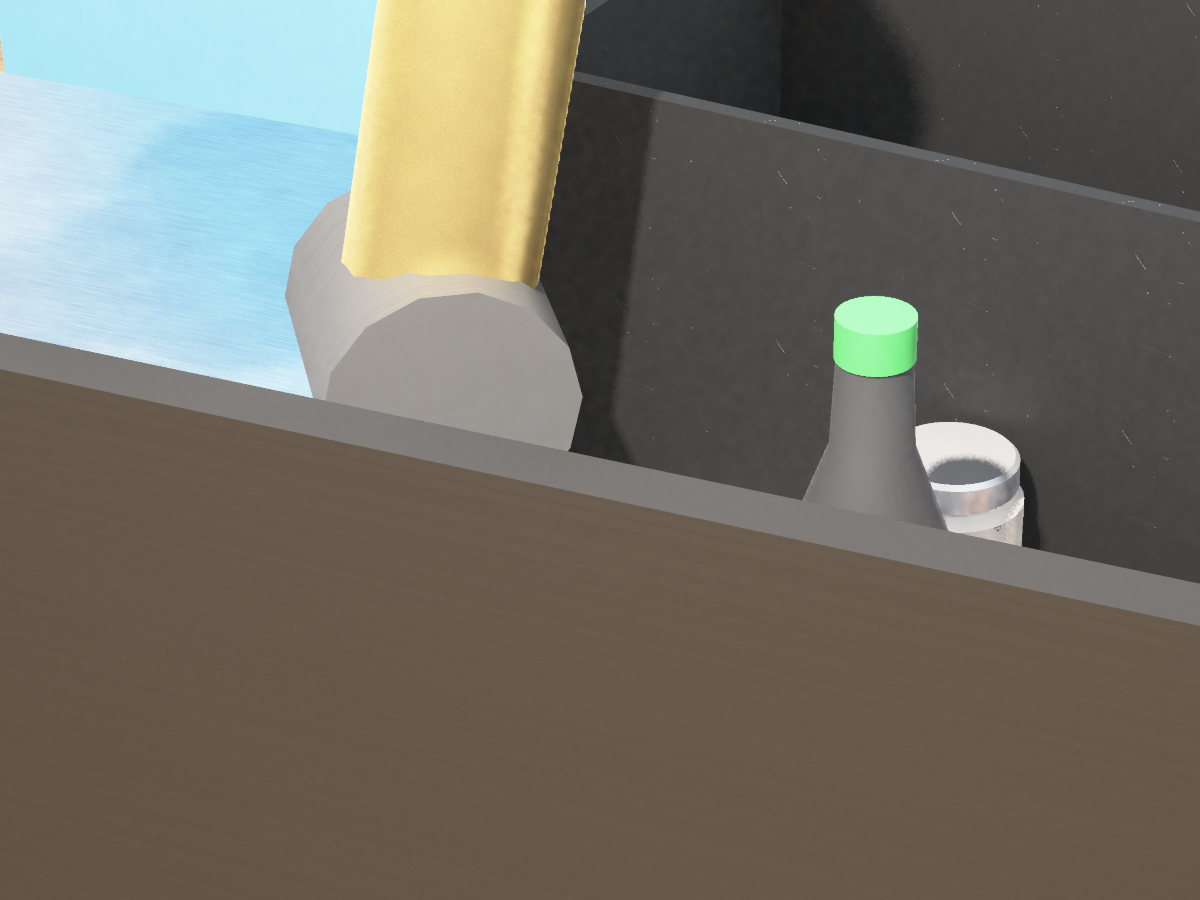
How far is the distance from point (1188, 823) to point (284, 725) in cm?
28.5

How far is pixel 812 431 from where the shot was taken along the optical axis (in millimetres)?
1379

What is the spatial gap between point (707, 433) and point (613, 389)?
0.160ft

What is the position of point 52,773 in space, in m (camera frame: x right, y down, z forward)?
(-0.178, 0.105, 1.043)

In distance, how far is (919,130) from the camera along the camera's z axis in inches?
62.36

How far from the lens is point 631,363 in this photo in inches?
55.71

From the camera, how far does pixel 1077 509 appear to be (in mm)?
1325

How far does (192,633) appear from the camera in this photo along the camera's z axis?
98.7cm

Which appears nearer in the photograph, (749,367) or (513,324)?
(513,324)

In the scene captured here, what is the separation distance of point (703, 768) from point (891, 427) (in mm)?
260

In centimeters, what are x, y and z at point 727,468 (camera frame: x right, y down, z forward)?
(5.6, 0.8, 141.3)

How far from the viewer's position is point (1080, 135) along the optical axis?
1538mm

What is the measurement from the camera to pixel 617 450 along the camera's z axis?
4.731ft

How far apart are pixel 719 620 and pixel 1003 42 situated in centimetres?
70.0

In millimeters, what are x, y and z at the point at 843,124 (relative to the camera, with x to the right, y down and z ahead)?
(122, -163, 1606)

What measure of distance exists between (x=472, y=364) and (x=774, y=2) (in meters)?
0.404

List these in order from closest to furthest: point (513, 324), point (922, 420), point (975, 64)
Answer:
1. point (513, 324)
2. point (922, 420)
3. point (975, 64)

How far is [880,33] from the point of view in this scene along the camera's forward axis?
1.571 meters

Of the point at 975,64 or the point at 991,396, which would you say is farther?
the point at 975,64

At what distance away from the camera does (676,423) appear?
141.7 centimetres

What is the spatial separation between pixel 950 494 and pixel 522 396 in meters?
0.177

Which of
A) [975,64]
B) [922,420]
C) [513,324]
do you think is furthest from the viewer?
[975,64]
